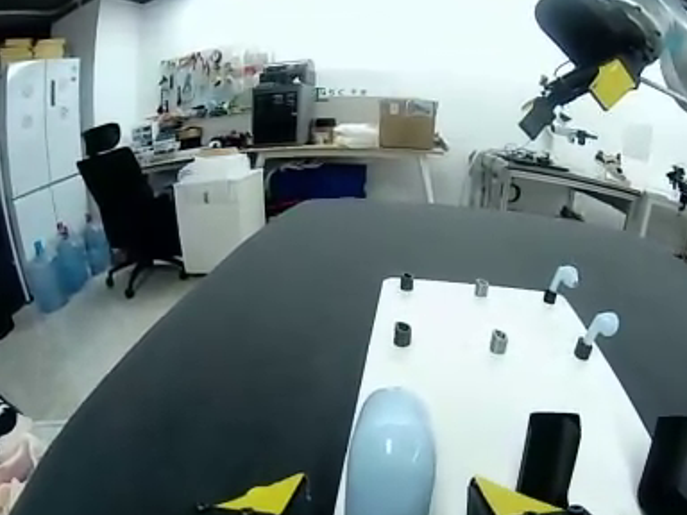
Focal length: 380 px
- the spot at pixel (476, 168) distance from lens: 8.9 ft
- direct distance the spot at pixel (142, 68)–the pale blue earbud case at (387, 460): 13.7 ft
- range to the spot at pixel (197, 122): 10.3 ft
- depth reading for the spot at pixel (367, 446): 0.3 ft
- the spot at pixel (142, 68) camera range: 10.1 ft
- estimated depth of the spot at pixel (516, 63): 8.3 ft
- true distance the spot at pixel (197, 122) to the spot at pixel (401, 510): 11.9 ft
